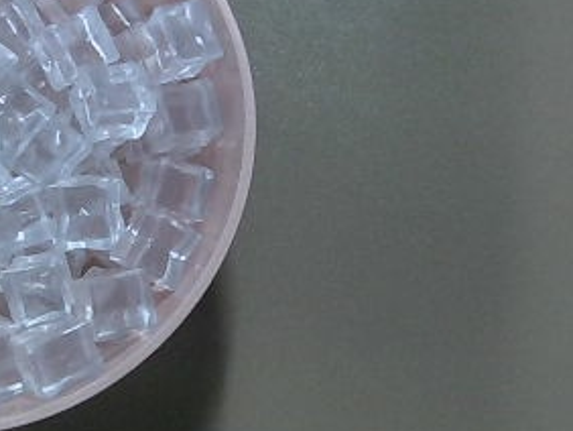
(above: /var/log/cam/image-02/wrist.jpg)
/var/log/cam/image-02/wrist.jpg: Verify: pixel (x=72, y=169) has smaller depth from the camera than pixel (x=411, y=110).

Yes.

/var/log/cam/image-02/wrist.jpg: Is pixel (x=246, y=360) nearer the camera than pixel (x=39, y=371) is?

No.

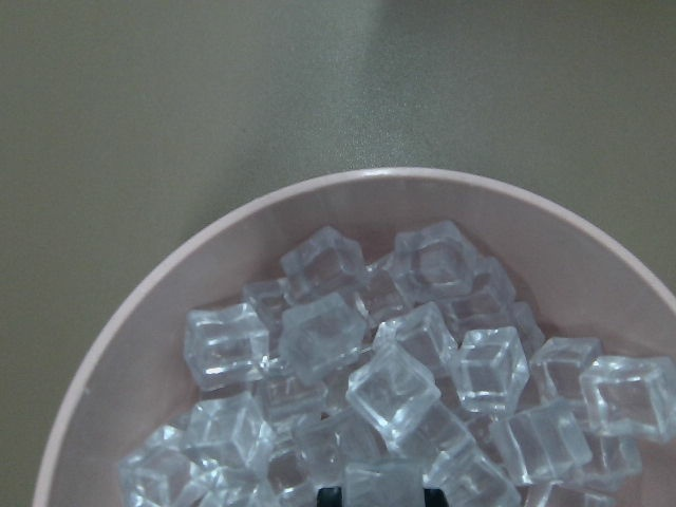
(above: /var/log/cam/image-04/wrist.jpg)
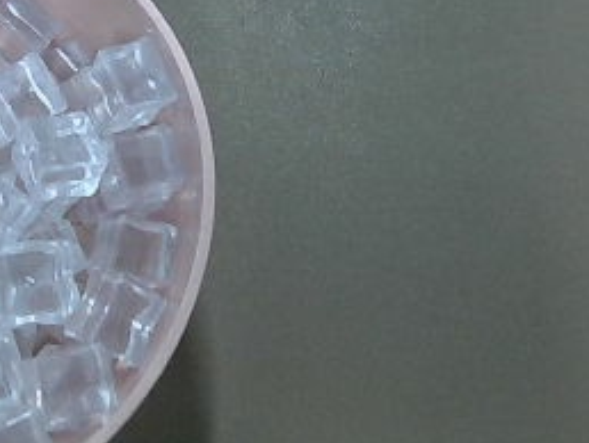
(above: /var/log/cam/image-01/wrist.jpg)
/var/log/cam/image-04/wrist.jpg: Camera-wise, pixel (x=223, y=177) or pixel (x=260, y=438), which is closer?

pixel (x=260, y=438)

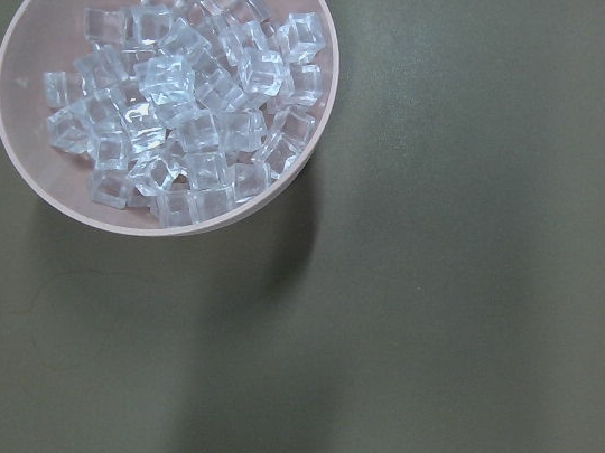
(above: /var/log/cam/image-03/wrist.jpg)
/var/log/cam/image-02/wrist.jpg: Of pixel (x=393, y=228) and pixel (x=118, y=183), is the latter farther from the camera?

No.

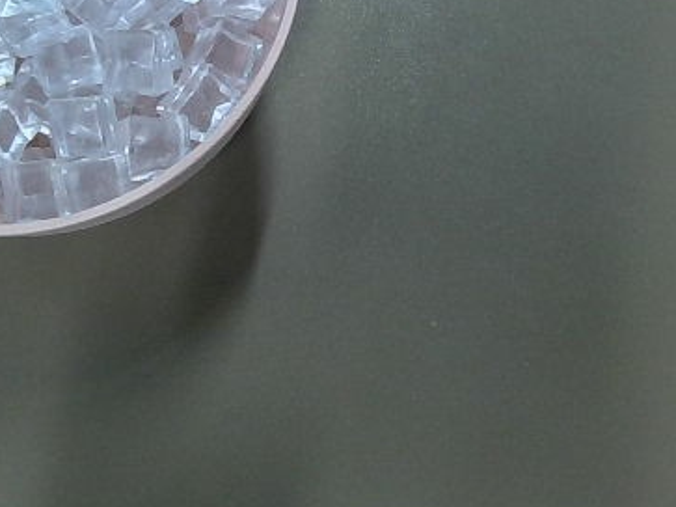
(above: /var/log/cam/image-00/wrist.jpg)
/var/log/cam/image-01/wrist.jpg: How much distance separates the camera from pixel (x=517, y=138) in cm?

41.1

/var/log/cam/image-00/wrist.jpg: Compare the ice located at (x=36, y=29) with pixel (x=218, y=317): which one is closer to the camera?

ice located at (x=36, y=29)

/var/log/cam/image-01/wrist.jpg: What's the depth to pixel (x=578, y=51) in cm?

42.0

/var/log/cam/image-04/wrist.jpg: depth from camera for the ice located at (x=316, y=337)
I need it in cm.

17.3

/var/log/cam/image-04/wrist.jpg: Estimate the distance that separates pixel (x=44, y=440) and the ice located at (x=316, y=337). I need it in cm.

14.3

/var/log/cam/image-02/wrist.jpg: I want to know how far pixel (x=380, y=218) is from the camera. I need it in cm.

40.0

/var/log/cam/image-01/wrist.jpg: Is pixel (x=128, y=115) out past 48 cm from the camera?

No.

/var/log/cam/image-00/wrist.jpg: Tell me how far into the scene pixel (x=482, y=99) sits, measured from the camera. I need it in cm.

38.3

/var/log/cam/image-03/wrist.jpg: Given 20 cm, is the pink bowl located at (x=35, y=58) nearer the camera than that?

No.

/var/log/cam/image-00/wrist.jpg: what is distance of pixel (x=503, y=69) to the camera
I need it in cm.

38.6

